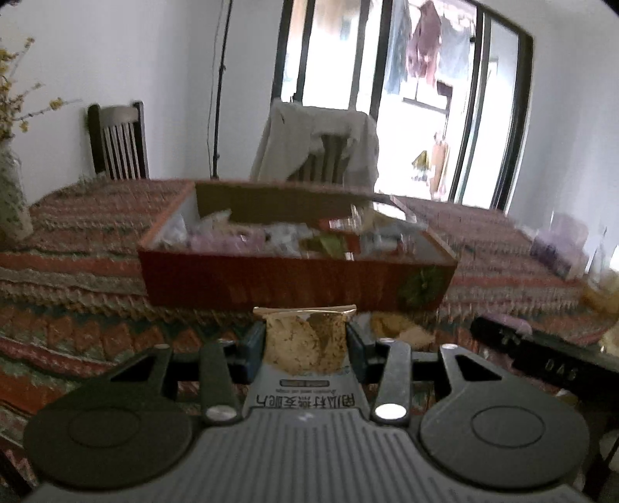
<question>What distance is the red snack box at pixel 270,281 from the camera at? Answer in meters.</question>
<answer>About 0.264 meters.</answer>
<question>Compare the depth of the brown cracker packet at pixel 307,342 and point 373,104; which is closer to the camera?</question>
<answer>the brown cracker packet at pixel 307,342</answer>
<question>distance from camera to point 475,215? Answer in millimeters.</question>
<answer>Maybe 730 millimeters.</answer>
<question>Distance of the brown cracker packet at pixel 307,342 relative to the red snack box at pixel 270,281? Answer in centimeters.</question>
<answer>Just about 14.6 centimeters.</answer>
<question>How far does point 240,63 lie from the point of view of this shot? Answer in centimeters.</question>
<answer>The camera is 158.4 centimeters from point 240,63.</answer>
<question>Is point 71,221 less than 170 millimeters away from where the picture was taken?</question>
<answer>No</answer>
